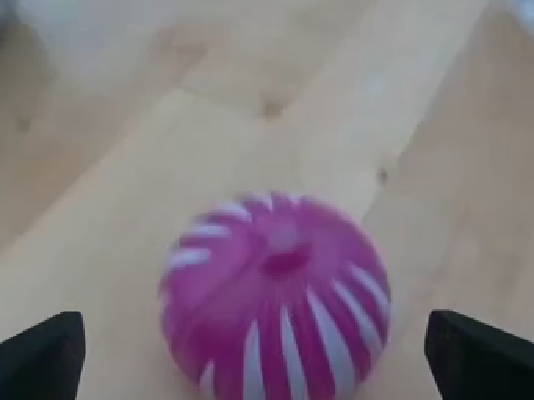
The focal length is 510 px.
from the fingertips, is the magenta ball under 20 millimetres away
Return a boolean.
true
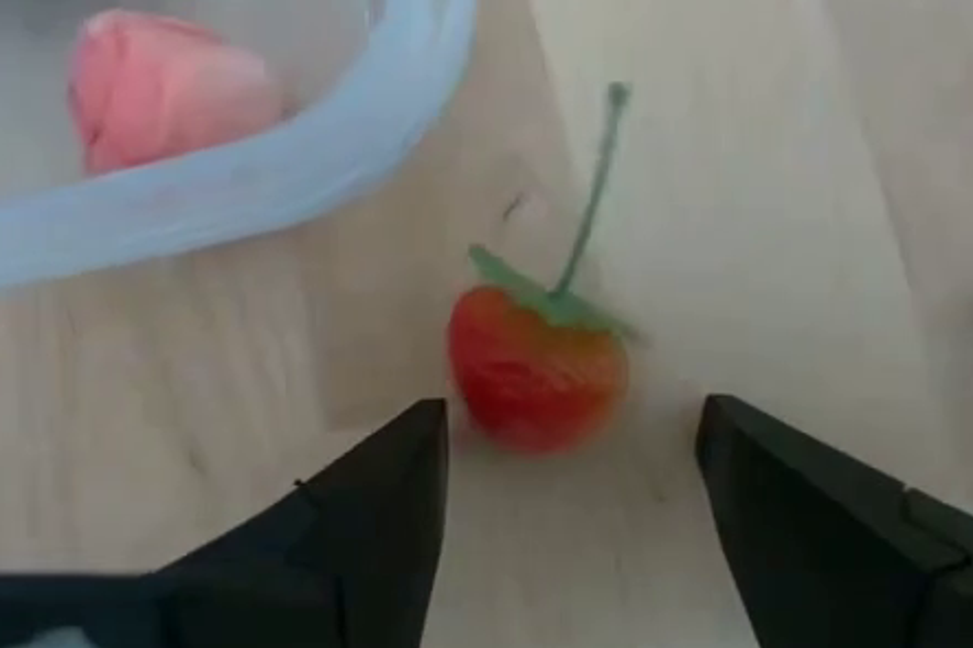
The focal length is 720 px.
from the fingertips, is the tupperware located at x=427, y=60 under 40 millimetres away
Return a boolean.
false
